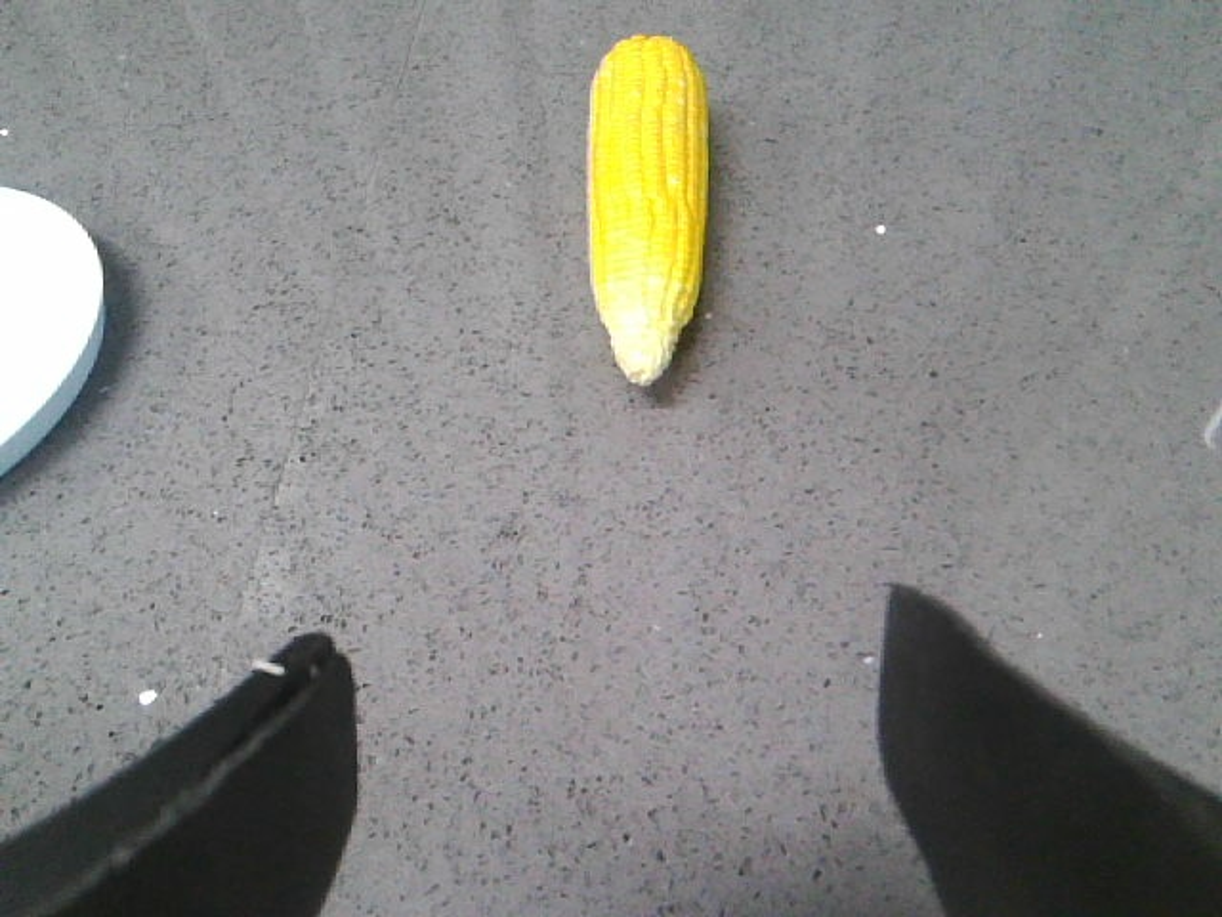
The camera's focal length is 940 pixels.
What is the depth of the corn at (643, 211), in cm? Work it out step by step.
Actual size ≈ 4.5 cm
Endpoints: (589, 211), (705, 211)
Apparent size = 705 - 589 = 116 px
Depth = focal length × actual size / apparent size = 940 × 4.5 / 116 = 36.5 cm
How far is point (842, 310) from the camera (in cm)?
37.4
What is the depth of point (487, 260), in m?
0.40
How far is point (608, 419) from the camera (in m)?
0.35
